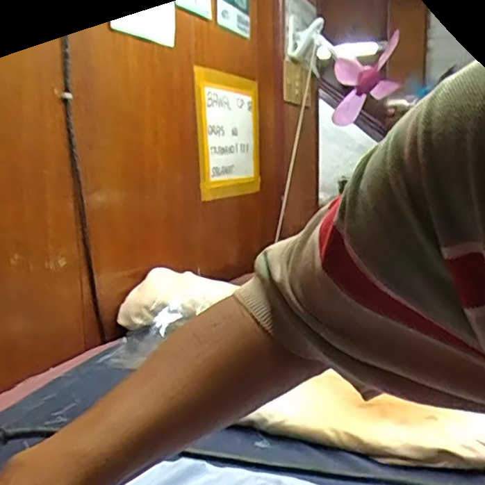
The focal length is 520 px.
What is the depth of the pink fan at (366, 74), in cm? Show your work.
Opposite edges: (397, 29), (336, 125)
Physical size ≈ 35.3 cm
Size in the image = √((397 - 336)² + (125 - 29)²) = 114 px
Distance from the camera = focal length × physical size / size in the image = 520 × 35.3 / 114 = 161.0 cm
